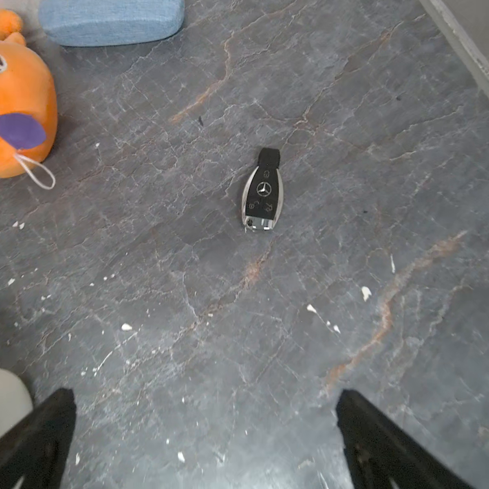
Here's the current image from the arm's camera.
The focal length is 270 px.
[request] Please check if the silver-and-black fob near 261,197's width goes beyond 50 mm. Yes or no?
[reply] no
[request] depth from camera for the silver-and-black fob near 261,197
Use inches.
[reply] Depth: 9.6 in.
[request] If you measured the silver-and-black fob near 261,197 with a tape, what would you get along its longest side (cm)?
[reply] My estimate is 7.3 cm.
